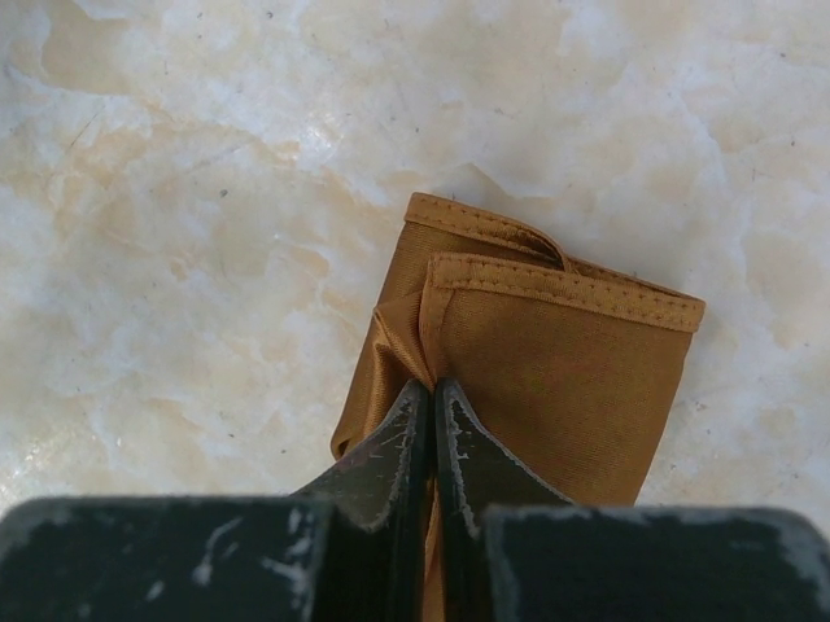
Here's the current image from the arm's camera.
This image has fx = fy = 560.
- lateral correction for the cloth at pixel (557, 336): right
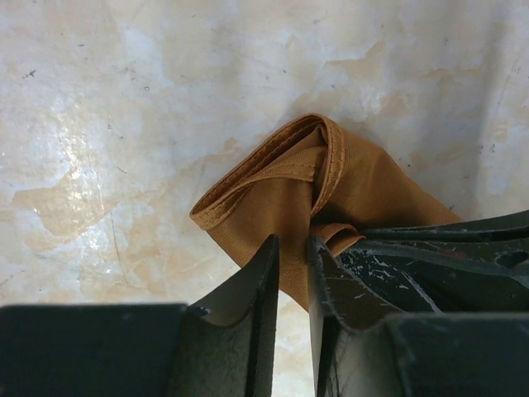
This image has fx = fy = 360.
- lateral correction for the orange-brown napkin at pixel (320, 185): right
